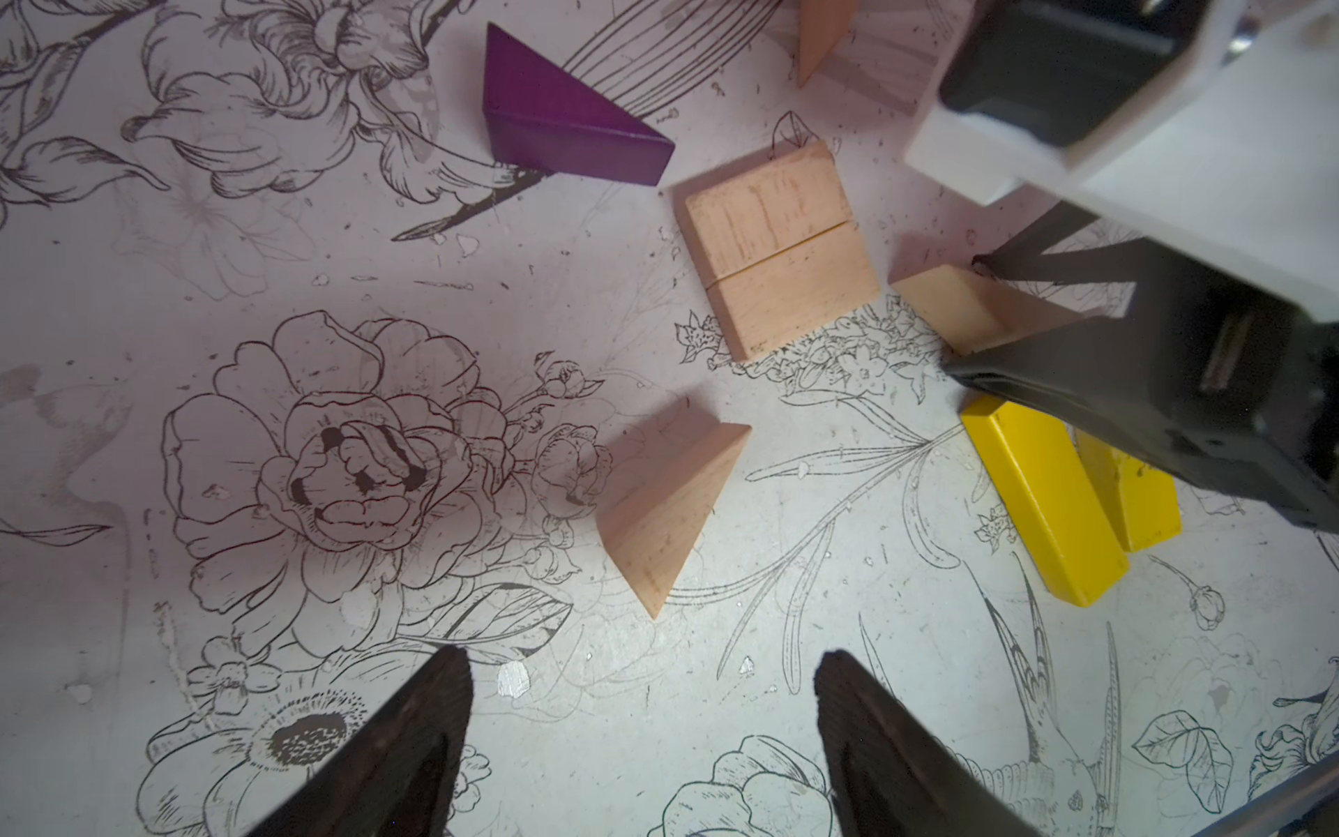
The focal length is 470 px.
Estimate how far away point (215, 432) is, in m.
0.149
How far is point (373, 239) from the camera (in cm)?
15.8
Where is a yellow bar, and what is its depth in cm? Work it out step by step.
Location: (1020, 440)
Edges: (1001, 400), (1100, 595)
Span in the image = √((1100 - 1001)² + (595 - 400)²) = 219 px
Physical span ≈ 9.3 cm
Distance from the camera = focal length × physical span / span in the image = 470 × 9.3 / 219 = 20.0 cm
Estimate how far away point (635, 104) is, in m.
0.175
